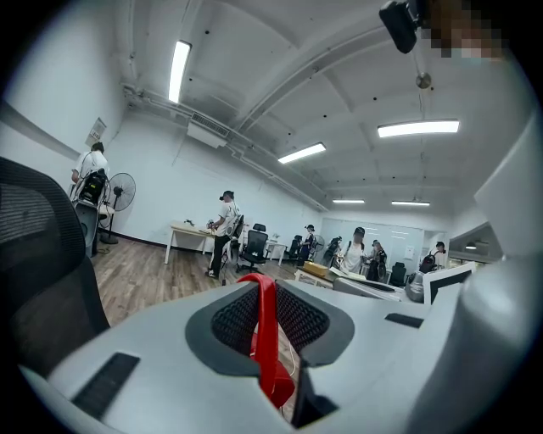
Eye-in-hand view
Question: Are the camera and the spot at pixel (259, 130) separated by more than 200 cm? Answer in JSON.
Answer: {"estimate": true}

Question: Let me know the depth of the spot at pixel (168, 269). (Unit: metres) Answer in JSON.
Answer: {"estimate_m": 1.816}

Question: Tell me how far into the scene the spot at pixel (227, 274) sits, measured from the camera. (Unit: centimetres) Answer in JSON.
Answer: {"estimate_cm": 250.0}

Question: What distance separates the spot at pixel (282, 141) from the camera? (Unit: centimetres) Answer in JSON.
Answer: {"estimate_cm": 336.7}

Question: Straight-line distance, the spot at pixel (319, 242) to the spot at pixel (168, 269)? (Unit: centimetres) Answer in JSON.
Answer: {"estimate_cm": 583.6}

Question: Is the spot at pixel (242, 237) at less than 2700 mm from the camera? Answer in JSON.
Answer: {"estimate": false}

